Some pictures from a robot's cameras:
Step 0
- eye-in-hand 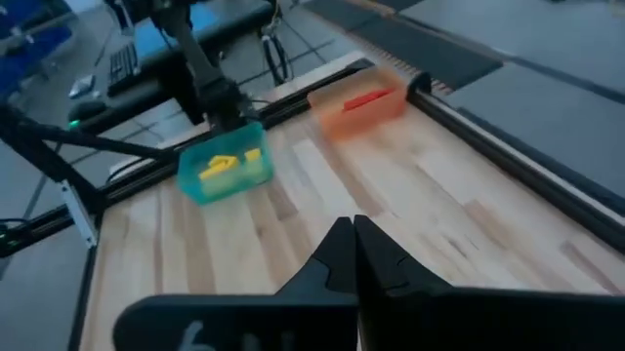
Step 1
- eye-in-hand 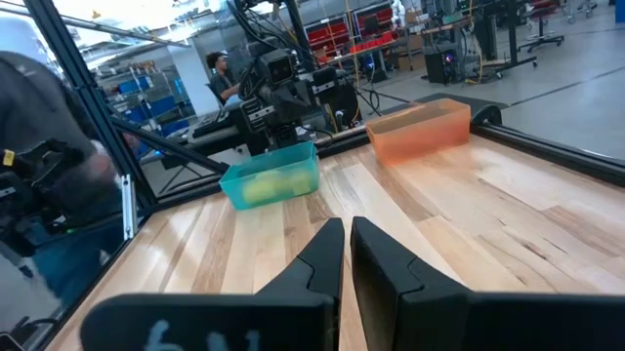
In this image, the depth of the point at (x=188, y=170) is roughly 873 mm.
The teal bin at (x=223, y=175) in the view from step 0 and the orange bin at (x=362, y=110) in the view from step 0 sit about 308 mm from each other.
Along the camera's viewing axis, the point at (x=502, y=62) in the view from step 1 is 4055 mm out.
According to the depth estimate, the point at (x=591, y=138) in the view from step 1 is 2228 mm from the camera.
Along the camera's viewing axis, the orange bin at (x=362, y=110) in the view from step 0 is 656 mm out.
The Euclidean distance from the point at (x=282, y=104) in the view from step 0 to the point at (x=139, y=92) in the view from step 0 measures 554 mm.
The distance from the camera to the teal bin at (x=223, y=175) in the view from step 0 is 618 mm.
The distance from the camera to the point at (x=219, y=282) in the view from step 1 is 420 mm.
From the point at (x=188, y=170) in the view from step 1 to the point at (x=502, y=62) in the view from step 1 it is 4458 mm.
